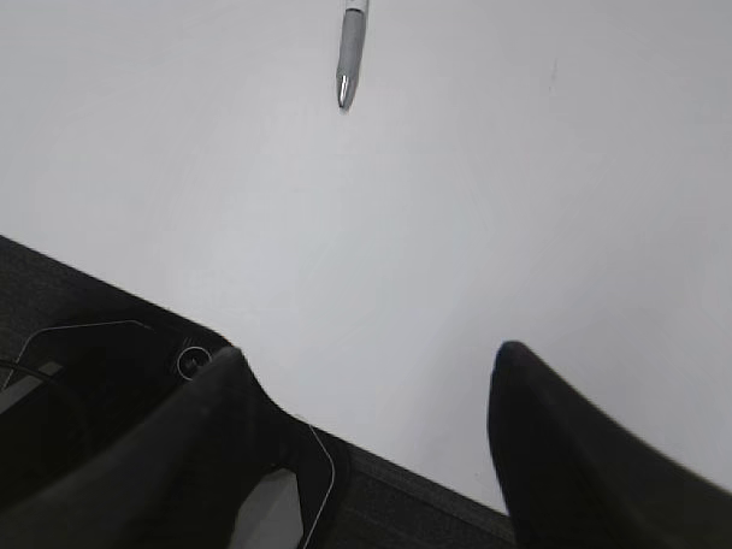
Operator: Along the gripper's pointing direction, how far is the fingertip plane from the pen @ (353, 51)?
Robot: The pen @ (353, 51) lies ahead of the gripper tips, along the gripper axis, by 243 mm.
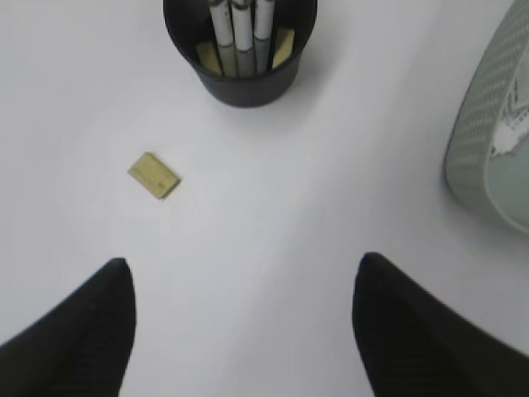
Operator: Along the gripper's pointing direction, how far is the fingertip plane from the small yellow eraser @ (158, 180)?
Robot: The small yellow eraser @ (158, 180) lies ahead of the gripper tips, along the gripper axis, by 209 mm.
